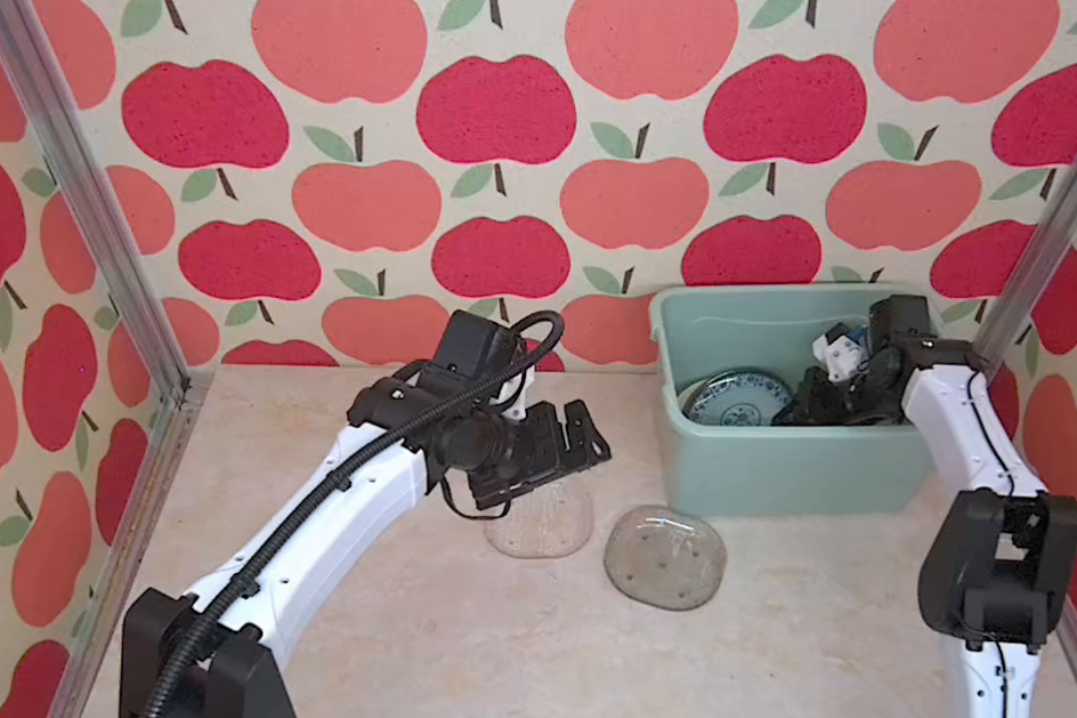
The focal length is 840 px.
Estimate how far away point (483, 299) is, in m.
1.17
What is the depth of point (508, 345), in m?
0.68
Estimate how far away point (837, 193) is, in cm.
105.0
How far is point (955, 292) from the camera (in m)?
1.16
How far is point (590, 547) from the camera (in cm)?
104.1
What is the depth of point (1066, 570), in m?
0.66
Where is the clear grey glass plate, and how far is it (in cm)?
(660, 556), 104.7 cm
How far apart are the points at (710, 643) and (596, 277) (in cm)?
50.8
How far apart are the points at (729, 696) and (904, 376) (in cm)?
39.1
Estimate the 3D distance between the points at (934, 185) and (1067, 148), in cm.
14.6
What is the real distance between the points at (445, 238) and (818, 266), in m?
0.51
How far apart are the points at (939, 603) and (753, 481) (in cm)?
40.3
